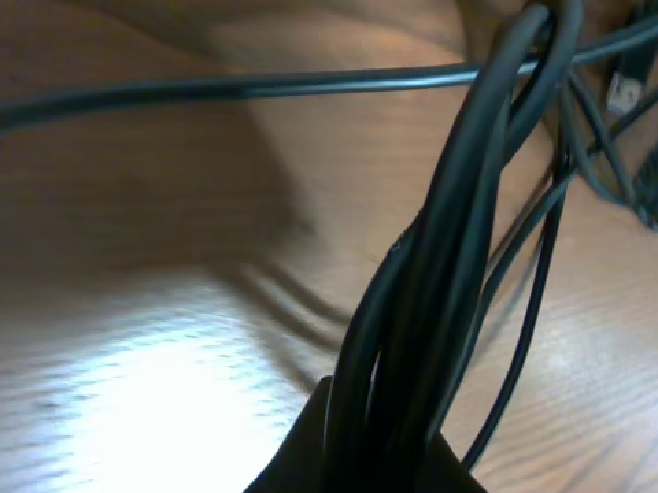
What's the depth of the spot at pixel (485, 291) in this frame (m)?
Close to 0.161 meters.
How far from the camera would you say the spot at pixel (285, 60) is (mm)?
Its depth is about 111 millimeters.
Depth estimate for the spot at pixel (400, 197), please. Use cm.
It's about 13.6 centimeters away.
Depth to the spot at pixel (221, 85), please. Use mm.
Its depth is about 105 millimeters.
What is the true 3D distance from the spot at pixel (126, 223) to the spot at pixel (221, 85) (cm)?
About 3.8 centimeters.
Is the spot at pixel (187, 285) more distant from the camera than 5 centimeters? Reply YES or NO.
YES
